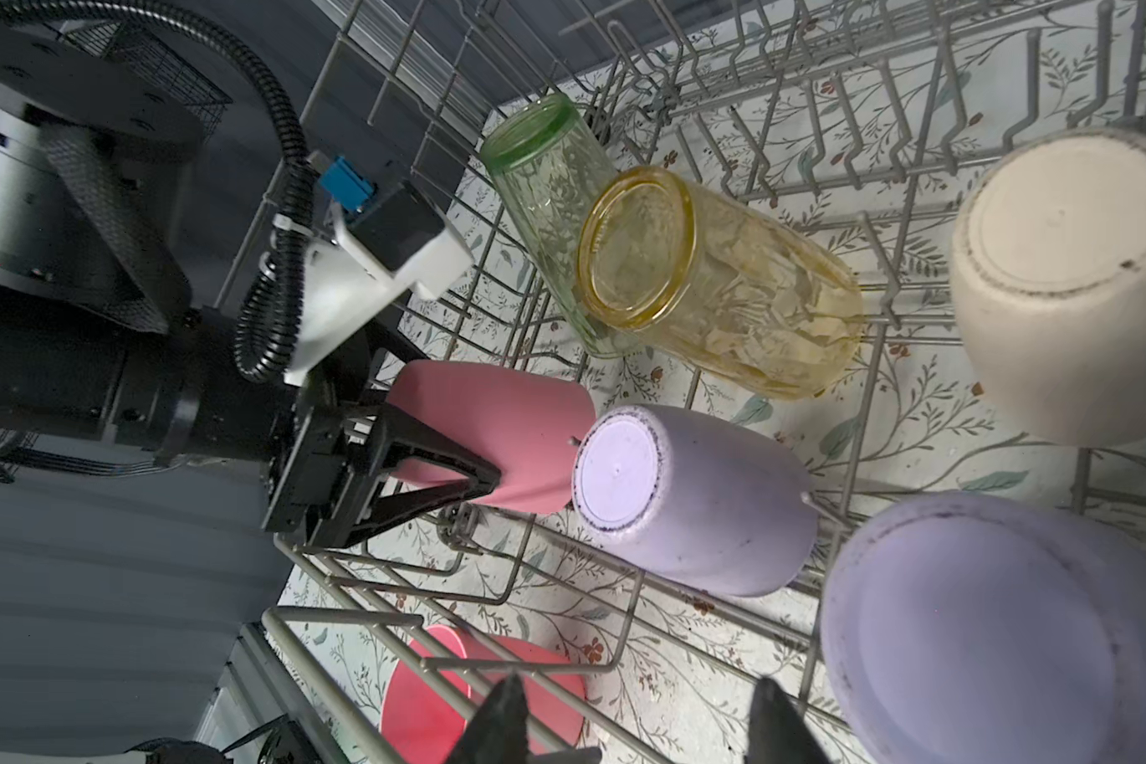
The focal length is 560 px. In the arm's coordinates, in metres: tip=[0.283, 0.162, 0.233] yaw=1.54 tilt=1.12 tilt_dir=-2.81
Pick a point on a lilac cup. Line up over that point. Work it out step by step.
Lilac cup: at (690, 490)
Where the gripper would land: (929, 726)
Error right in the picture ~ -0.036 m
Error up in the picture ~ 0.071 m
Picture right, in the arm's axes = (cos(yaw), sin(yaw)) = (cos(1.54), sin(1.54)) = (0.031, 1.000)
Picture up, in the arm's axes = (-sin(yaw), cos(yaw)) = (-1.000, 0.031)
Move = error right * picture right + error up * picture up = -0.036 * (0.031, 1.000) + 0.071 * (-1.000, 0.031) = (-0.072, -0.034) m
New position = tip + move = (0.283, 0.162) + (-0.072, -0.034) = (0.211, 0.128) m
Length of the move = sqrt((-0.072)**2 + (-0.034)**2) = 0.080 m
Lined up to begin with (within 0.02 m)? 0.080 >= 0.02, so no
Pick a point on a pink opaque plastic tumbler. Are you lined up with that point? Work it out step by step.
Pink opaque plastic tumbler: at (523, 417)
Where the gripper would land: (929, 726)
Error right in the picture ~ -0.145 m
Error up in the picture ~ 0.140 m
Picture right, in the arm's axes = (cos(yaw), sin(yaw)) = (cos(1.54), sin(1.54)) = (0.031, 1.000)
Picture up, in the arm's axes = (-sin(yaw), cos(yaw)) = (-1.000, 0.031)
Move = error right * picture right + error up * picture up = -0.145 * (0.031, 1.000) + 0.140 * (-1.000, 0.031) = (-0.144, -0.141) m
New position = tip + move = (0.283, 0.162) + (-0.144, -0.141) = (0.139, 0.021) m
Length of the move = sqrt((-0.144)**2 + (-0.141)**2) = 0.202 m
Lined up (within 0.02 m)? 0.202 >= 0.02, so no
